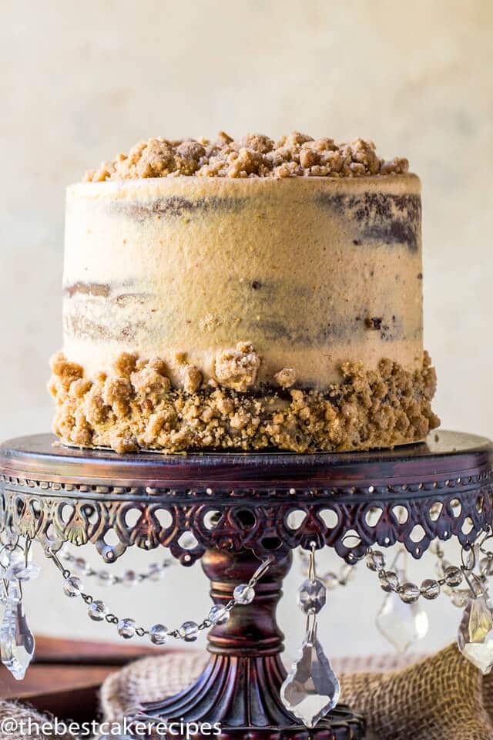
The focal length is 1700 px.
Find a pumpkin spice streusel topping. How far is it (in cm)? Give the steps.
Pixel: (241, 407)
Edge pixels: (56, 401), (429, 407)
Span in pixels = sqrt((429 - 56)**2 + (407 - 401)**2) = 373 px
Real span ~ 16.7 cm
Distance from the camera = focal length * real span / span in pixels = 1700 * 16.7 / 373 = 76.1 cm
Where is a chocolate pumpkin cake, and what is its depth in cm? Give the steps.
Pixel: (244, 300)
Edge pixels: (65, 312), (420, 287)
Span in pixels = sqrt((420 - 65)**2 + (312 - 287)**2) = 356 px
Real span ~ 16.0 cm
Distance from the camera = focal length * real span / span in pixels = 1700 * 16.0 / 356 = 76.4 cm
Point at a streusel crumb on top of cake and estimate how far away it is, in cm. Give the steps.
Pixel: (248, 159)
Edge pixels: (86, 173), (405, 159)
Span in pixels = sqrt((405 - 86)**2 + (173 - 159)**2) = 319 px
Real span ~ 14.6 cm
Distance from the camera = focal length * real span / span in pixels = 1700 * 14.6 / 319 = 77.8 cm
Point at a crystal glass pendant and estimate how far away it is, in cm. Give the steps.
Pixel: (310, 683)
Edge pixels: (308, 726), (314, 625)
Span in pixels = sqrt((314 - 308)**2 + (726 - 625)**2) = 101 px
Real span ~ 4.5 cm
Distance from the camera = focal length * real span / span in pixels = 1700 * 4.5 / 101 = 75.7 cm
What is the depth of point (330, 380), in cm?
76.8
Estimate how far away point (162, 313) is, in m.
0.763
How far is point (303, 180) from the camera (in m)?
0.757
